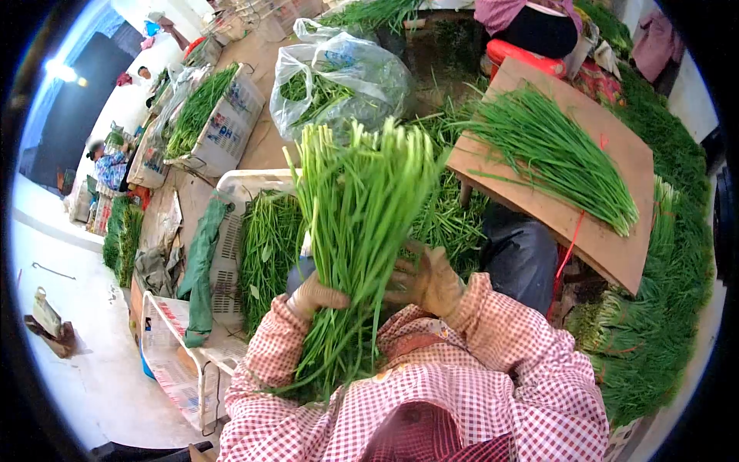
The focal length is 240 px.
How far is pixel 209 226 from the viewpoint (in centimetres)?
69.3

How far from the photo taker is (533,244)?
0.357 m

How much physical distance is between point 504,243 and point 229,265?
0.943 metres

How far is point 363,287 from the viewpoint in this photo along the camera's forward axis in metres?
0.311

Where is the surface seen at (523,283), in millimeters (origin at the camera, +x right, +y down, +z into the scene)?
(267, 103, 346)

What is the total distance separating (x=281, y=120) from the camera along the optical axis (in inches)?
28.45

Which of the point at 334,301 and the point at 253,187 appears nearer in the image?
the point at 334,301

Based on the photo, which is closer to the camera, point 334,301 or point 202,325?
point 334,301

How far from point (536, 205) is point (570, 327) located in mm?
555

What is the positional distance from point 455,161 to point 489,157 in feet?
0.257

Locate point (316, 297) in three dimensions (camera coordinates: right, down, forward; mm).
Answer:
(-78, 101, 317)

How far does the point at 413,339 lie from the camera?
37.0 centimetres

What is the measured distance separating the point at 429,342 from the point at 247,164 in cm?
135.5

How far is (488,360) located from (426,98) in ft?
3.656

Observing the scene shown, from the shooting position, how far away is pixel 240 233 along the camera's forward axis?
857mm

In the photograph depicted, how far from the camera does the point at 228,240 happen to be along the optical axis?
0.805 metres

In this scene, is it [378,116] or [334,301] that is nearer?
[334,301]

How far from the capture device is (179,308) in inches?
33.53

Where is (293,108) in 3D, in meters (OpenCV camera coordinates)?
(-0.271, -0.403, 0.711)

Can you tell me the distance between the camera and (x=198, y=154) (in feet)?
3.093

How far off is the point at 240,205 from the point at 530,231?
0.981 meters
